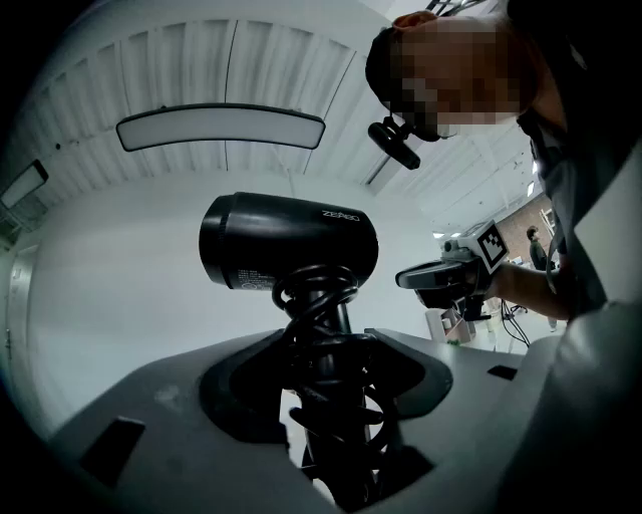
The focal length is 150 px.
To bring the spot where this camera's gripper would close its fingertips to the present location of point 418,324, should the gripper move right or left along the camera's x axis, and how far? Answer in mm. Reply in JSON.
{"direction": "right", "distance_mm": 779}

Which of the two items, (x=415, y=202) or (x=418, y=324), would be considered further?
(x=415, y=202)

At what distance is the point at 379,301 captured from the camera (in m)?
0.98

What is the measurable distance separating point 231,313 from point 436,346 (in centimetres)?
78.2

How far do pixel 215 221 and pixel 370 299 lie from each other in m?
1.00

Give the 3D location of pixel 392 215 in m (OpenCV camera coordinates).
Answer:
(0.698, -0.409, 1.402)

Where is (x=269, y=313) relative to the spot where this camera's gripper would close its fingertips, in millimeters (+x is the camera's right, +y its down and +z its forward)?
(-271, 230, 589)

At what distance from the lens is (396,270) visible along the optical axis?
3.785 ft

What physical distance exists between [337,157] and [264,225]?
132.1 cm

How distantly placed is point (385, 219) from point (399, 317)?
86.2 centimetres

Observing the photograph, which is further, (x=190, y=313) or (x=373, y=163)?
(x=373, y=163)

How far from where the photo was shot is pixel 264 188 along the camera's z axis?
950 mm

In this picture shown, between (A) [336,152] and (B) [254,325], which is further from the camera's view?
(A) [336,152]

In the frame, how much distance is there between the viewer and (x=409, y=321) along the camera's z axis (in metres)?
1.03

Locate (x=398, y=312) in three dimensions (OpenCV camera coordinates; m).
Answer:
(0.566, 0.419, 1.019)

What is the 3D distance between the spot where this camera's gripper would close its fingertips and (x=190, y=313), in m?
0.79

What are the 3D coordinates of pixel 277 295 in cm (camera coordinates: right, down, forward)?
(-3.5, 3.0, 11.2)

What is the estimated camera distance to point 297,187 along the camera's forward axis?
107.1cm

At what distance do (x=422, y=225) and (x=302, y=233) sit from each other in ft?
6.43

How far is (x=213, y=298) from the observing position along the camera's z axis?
0.62 metres

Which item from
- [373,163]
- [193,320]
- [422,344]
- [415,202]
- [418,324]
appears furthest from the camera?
[415,202]

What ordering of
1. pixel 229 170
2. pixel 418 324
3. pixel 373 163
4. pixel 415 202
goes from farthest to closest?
pixel 415 202 > pixel 373 163 > pixel 418 324 > pixel 229 170

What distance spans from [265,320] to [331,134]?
126.9 centimetres

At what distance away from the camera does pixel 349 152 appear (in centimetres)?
110.0

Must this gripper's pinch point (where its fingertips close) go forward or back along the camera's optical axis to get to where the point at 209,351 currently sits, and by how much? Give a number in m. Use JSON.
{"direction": "back", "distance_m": 0.051}

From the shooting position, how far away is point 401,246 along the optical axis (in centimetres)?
128.5

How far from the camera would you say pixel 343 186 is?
127.3 centimetres
